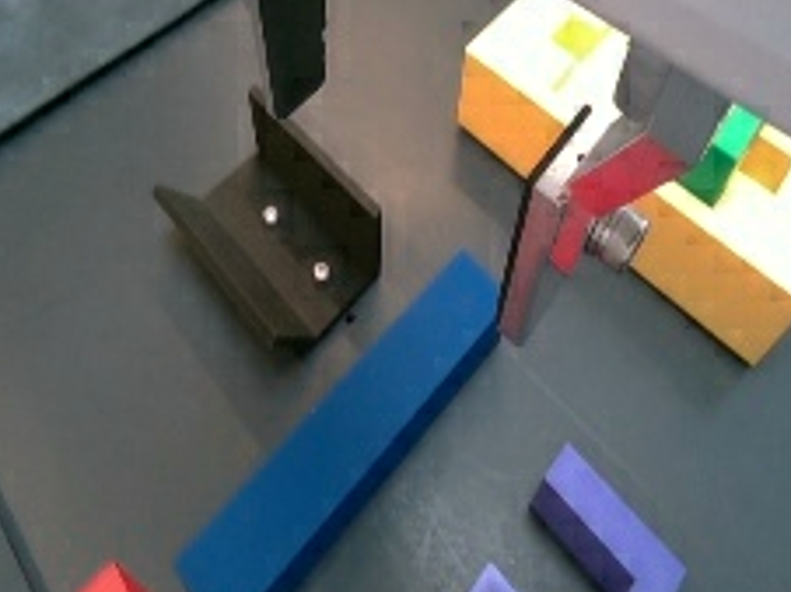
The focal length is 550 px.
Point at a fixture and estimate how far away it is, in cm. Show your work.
Location: (285, 243)
Edge pixels: (228, 180), (350, 306)
Size in the image = sqrt((350 - 228)^2 + (306 - 180)^2) = 175 px
Actual size: about 11.7 cm
Depth = focal length * actual size / size in the image = 550 * 11.7 / 175 = 36.8 cm
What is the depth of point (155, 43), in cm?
46.3
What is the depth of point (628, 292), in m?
0.35
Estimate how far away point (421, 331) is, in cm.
29.9
